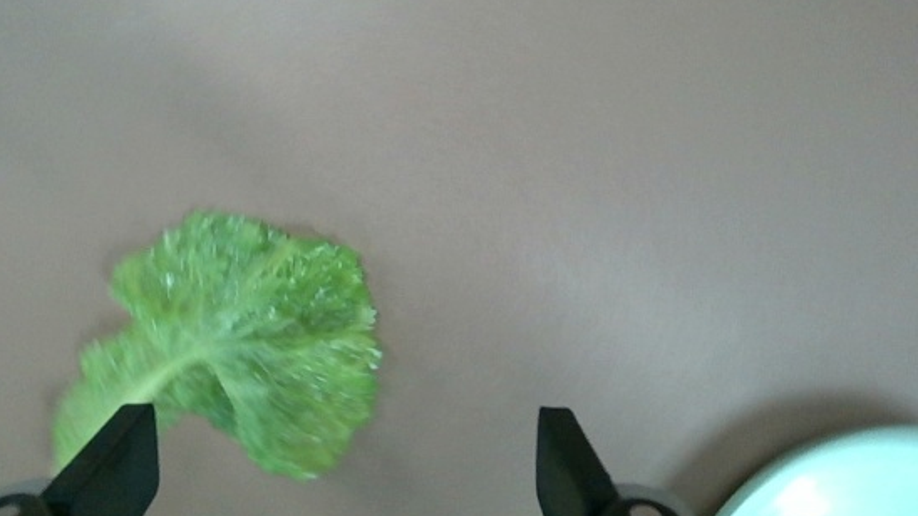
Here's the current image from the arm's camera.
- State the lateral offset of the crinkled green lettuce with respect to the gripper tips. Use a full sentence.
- The side-to-side move that centers the gripper on the crinkled green lettuce is 5.3 cm to the left.
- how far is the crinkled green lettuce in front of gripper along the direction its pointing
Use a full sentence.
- The forward offset of the crinkled green lettuce from the gripper's fingertips along the gripper's axis is 13.2 cm.
